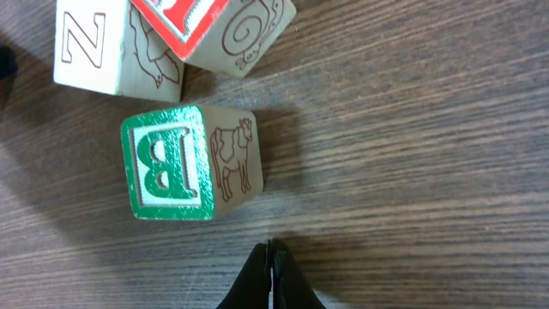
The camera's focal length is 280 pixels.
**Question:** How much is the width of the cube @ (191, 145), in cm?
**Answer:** 4 cm

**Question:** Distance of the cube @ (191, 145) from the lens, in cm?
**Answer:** 7 cm

